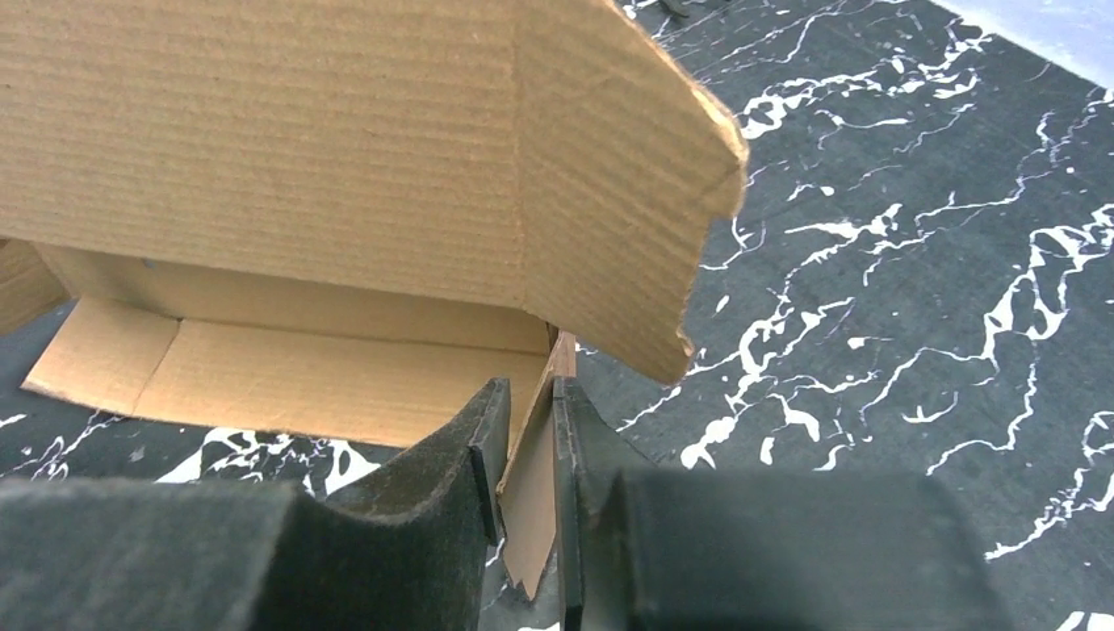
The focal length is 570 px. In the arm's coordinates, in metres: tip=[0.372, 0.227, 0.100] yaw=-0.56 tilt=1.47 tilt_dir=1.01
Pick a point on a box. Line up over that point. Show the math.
Box: pixel (342, 191)
Where the gripper would land: (538, 487)
Error right in the image: about -0.039 m
Error up in the image: about 0.025 m
Image right, in the arm's axes = (cos(yaw), sin(yaw)) = (cos(-0.56), sin(-0.56)) = (0.847, -0.531)
Image up, in the arm's axes = (-sin(yaw), cos(yaw)) = (0.531, 0.847)
Move = error right * image right + error up * image up = -0.039 * (0.847, -0.531) + 0.025 * (0.531, 0.847) = (-0.020, 0.042) m
Goal = tip + move = (0.372, 0.227) + (-0.020, 0.042) = (0.352, 0.269) m
Distance to move = sqrt((-0.020)^2 + 0.042^2) = 0.047 m
Lined up before the move (within 0.02 m)? 0.047 >= 0.02, so no
